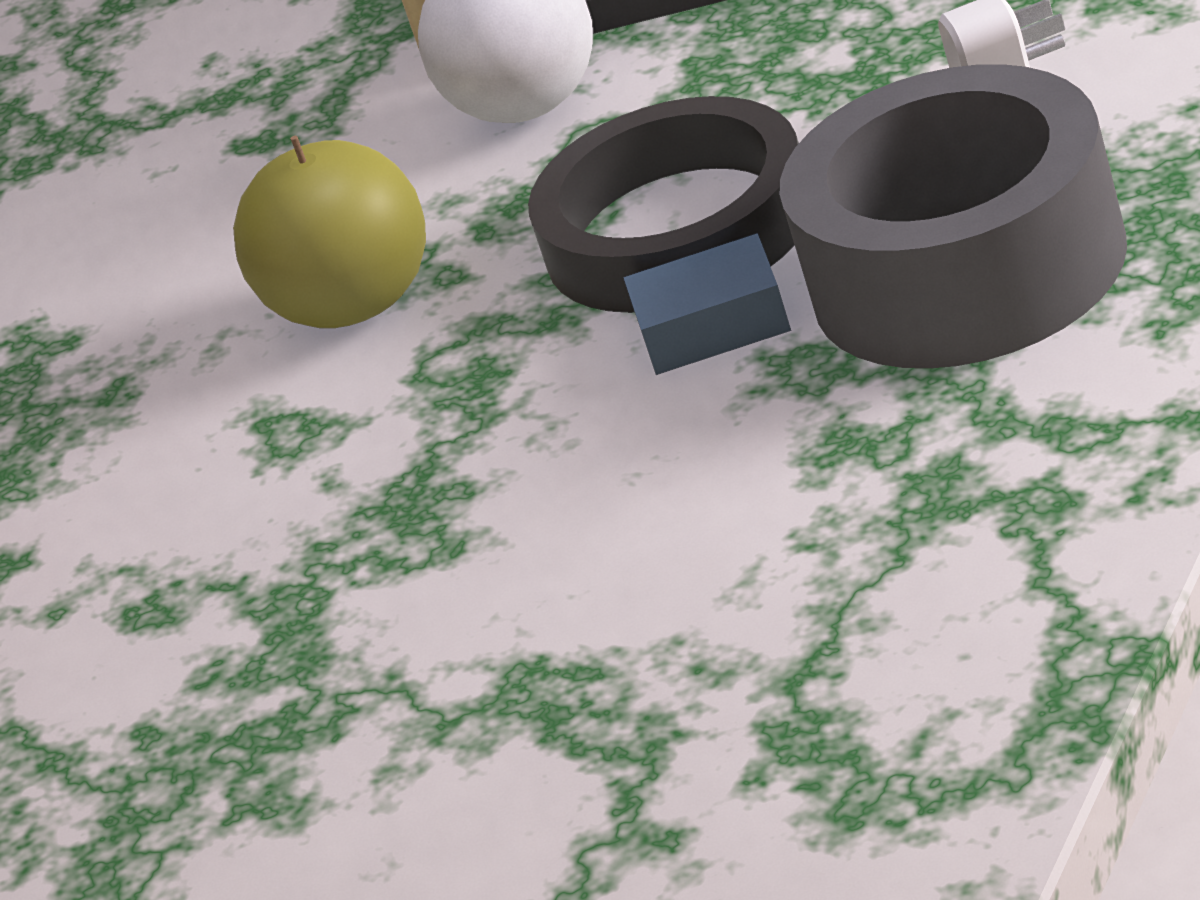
When you look at this photo, can you tell me which of the two, the surface at (130, 337) or the surface at (794, 645), is positioned farther away from the camera that took it?
the surface at (130, 337)
The plug near (999, 33) to the block near (707, 304), how far?
0.5 feet
What's the straight distance from the surface at (1180, 214) over to the surface at (871, 295)?
0.4 feet
Between the surface at (130, 337) and the surface at (1000, 78), what's the distance?
1.1 feet
what depth is the surface at (1180, 214) at
4.8 feet
Tell me the distance between the surface at (944, 205) and the surface at (267, 460).
0.8 feet
The block near (707, 304) — depth?
4.8 feet
What is the depth value of the surface at (944, 205)?
4.9 feet
